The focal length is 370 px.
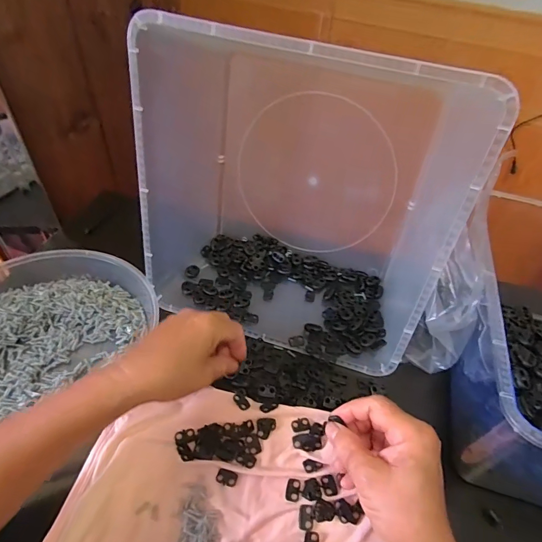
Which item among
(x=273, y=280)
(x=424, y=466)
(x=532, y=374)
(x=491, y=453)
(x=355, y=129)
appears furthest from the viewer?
(x=273, y=280)

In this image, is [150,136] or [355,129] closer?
[150,136]

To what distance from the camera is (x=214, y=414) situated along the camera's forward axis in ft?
1.170

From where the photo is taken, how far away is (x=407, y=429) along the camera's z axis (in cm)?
26.0

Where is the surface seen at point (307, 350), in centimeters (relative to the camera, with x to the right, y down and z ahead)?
(4.2, 9.0, 41.7)

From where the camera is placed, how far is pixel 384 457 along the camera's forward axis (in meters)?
0.260

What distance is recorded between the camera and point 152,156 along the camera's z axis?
14.60 inches

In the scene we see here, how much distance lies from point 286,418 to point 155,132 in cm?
30.4

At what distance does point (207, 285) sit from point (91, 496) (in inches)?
9.72

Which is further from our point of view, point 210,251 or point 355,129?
point 210,251

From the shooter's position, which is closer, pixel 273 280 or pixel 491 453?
pixel 491 453

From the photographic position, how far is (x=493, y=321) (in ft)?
0.941

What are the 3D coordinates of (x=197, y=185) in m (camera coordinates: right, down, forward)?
(-0.091, -0.105, 0.465)

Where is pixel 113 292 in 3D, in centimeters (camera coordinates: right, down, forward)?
(-19.0, 2.6, 45.5)

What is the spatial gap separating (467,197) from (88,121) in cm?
61.1

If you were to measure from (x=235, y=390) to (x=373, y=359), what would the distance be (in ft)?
0.517

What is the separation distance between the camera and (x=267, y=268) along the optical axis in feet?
1.644

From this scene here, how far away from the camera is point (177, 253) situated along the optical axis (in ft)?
1.549

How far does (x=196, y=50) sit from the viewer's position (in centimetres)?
38.4

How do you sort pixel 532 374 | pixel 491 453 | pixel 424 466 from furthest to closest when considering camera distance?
pixel 532 374, pixel 491 453, pixel 424 466

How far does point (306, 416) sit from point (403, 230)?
25.0cm

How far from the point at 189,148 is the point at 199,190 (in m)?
0.059

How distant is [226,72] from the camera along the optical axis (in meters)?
0.420
